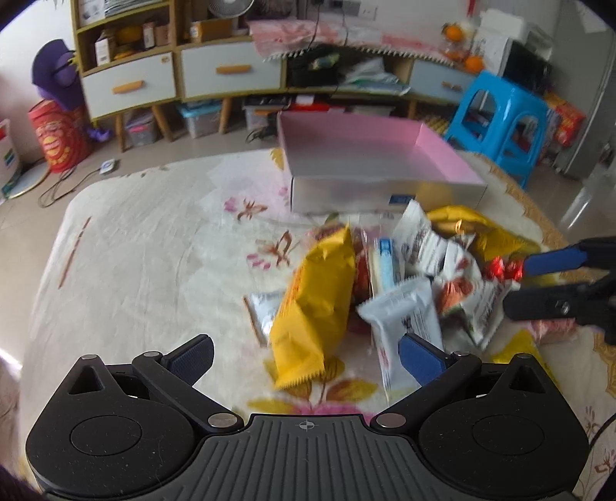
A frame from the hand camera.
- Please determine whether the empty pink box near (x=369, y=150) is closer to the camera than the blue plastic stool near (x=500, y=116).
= yes
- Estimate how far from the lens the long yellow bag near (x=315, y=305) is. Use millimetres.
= 179
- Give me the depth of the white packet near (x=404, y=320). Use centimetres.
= 18.9
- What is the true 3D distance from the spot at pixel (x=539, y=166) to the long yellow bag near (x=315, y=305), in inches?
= 80.0
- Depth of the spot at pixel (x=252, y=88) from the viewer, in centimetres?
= 91.8
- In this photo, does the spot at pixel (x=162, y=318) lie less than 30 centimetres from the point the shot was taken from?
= yes
